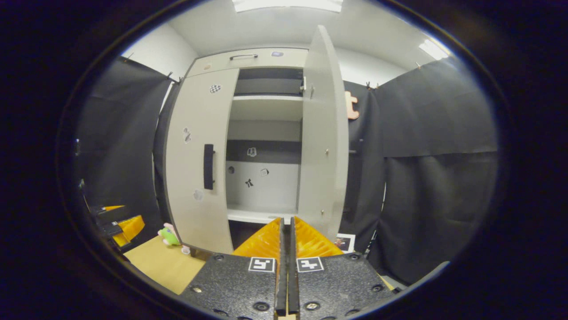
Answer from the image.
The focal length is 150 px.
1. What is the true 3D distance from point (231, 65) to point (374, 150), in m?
0.987 m
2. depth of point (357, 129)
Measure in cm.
86.1 cm
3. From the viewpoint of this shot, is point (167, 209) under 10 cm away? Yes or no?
no
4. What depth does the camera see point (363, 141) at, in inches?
33.8 in
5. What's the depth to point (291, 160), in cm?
61.5 cm
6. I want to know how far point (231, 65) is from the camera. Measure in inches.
13.7 in
